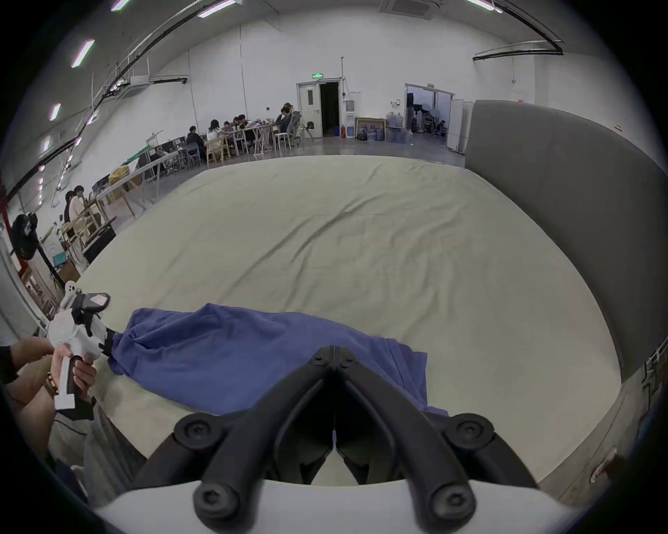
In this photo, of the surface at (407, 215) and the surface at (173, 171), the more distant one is the surface at (173, 171).
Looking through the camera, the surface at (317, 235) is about 44 cm away.
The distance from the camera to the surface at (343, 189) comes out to 65 cm.
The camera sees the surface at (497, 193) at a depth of 72 cm.
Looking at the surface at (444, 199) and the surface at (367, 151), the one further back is the surface at (367, 151).
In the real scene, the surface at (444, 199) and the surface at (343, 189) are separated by 36 cm, point to point.
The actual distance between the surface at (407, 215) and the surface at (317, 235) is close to 26 cm.
